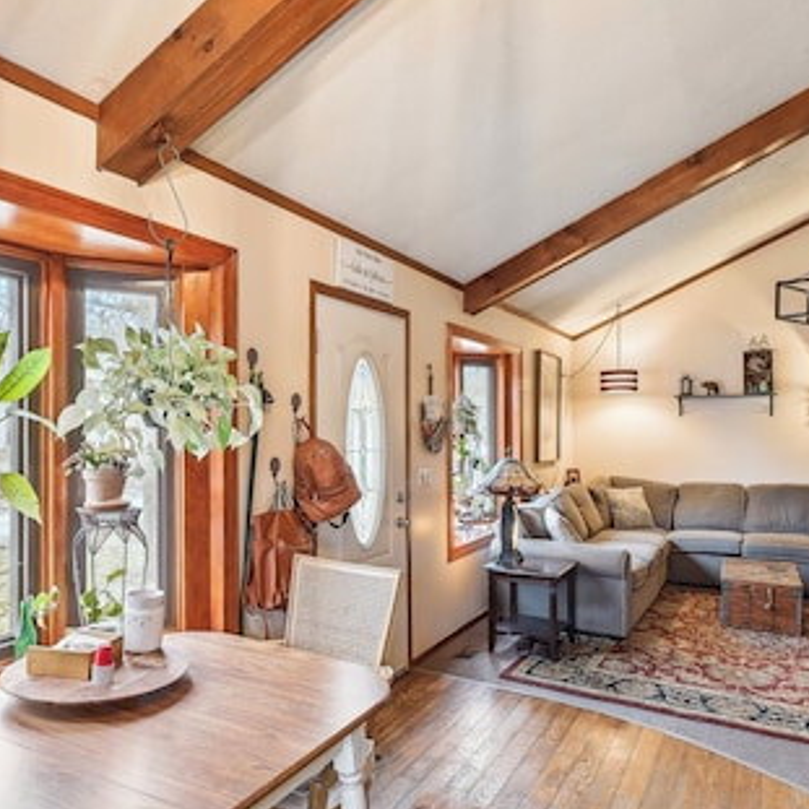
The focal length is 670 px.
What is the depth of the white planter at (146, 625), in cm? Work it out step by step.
Endpoints: (143, 587), (143, 655)
True span ≈ 18.3 cm
Apparent span = 655 - 587 = 68 px
Depth = focal length × true span / apparent span = 670 × 18.3 / 68 = 180.3 cm
